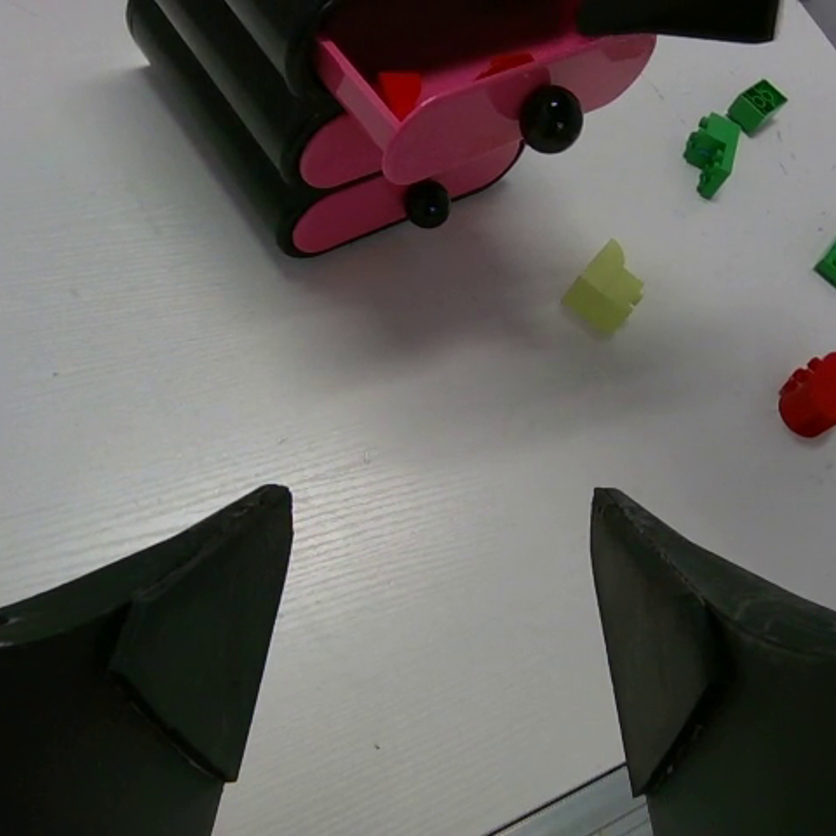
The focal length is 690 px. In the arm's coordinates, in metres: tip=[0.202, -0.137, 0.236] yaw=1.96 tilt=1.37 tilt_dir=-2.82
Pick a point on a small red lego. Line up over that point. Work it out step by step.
Small red lego: pixel (821, 392)
Where the gripper would land: (319, 657)
Error right in the picture: about 0.321 m
Error up in the picture: about 0.184 m
Picture right, in the arm's axes = (cos(yaw), sin(yaw)) = (cos(1.96), sin(1.96)) = (-0.379, 0.925)
Picture up, in the arm's axes = (-sin(yaw), cos(yaw)) = (-0.925, -0.379)
Move = error right * picture right + error up * picture up = 0.321 * (-0.379, 0.925) + 0.184 * (-0.925, -0.379) = (-0.292, 0.227) m
New position = tip + move = (0.202, -0.137) + (-0.292, 0.227) = (-0.090, 0.090) m
Length of the move = sqrt((-0.292)^2 + 0.227^2) = 0.370 m
Lined up before the move (within 0.02 m)? 0.370 >= 0.02, so no
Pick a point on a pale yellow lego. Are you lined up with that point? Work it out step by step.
Pale yellow lego: pixel (605, 295)
Where the gripper would land: (319, 657)
Error right in the picture: about 0.160 m
Error up in the picture: about 0.232 m
Picture right, in the arm's axes = (cos(yaw), sin(yaw)) = (cos(1.96), sin(1.96)) = (-0.379, 0.925)
Picture up, in the arm's axes = (-sin(yaw), cos(yaw)) = (-0.925, -0.379)
Move = error right * picture right + error up * picture up = 0.160 * (-0.379, 0.925) + 0.232 * (-0.925, -0.379) = (-0.275, 0.060) m
New position = tip + move = (0.202, -0.137) + (-0.275, 0.060) = (-0.073, -0.077) m
Length of the move = sqrt((-0.275)^2 + 0.060^2) = 0.281 m
Lined up (within 0.02 m)? 0.281 >= 0.02, so no
